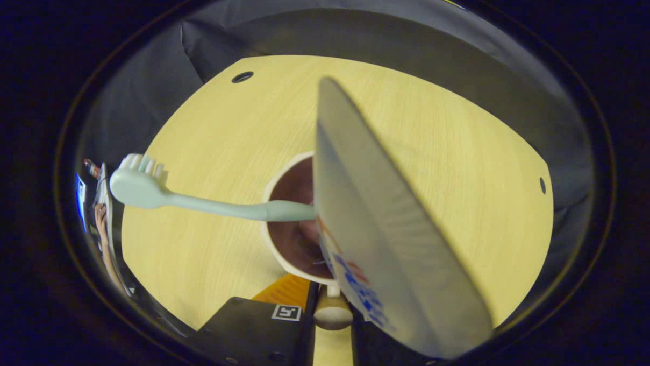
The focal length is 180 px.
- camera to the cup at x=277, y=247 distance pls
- 87 mm
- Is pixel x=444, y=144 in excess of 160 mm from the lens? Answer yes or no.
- yes
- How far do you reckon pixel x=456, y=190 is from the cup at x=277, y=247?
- 228 mm
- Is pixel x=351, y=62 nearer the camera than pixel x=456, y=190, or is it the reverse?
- pixel x=456, y=190
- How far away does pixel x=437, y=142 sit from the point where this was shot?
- 210 mm
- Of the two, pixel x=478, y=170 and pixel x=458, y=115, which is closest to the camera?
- pixel x=478, y=170
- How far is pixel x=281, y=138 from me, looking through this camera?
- 229 mm
